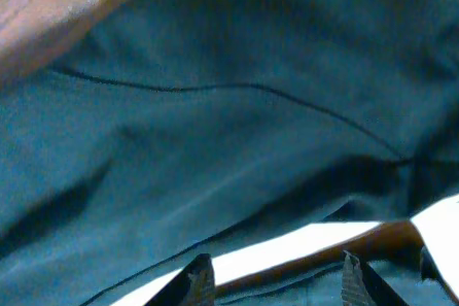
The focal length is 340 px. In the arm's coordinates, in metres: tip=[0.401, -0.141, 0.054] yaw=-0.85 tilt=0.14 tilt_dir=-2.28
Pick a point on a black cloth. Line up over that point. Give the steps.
Black cloth: at (274, 102)
Going straight down, the gripper lands at: (276, 157)
Offset right in the image ~ 0.000 m
Offset up in the image ~ 0.027 m
Image right, in the arm's axes = (cos(yaw), sin(yaw)) = (cos(-0.85), sin(-0.85)) = (0.660, -0.751)
Image up, in the arm's axes = (-sin(yaw), cos(yaw)) = (0.751, 0.660)
Move = offset right * image right + offset up * image up = 0.000 * (0.660, -0.751) + 0.027 * (0.751, 0.660) = (0.020, 0.018) m
Target = tip + move = (0.401, -0.141) + (0.020, 0.018) = (0.421, -0.123) m
Distance to move = sqrt(0.020**2 + 0.018**2) = 0.027 m
Lined up before the move (within 0.02 m)? 0.027 >= 0.02, so no
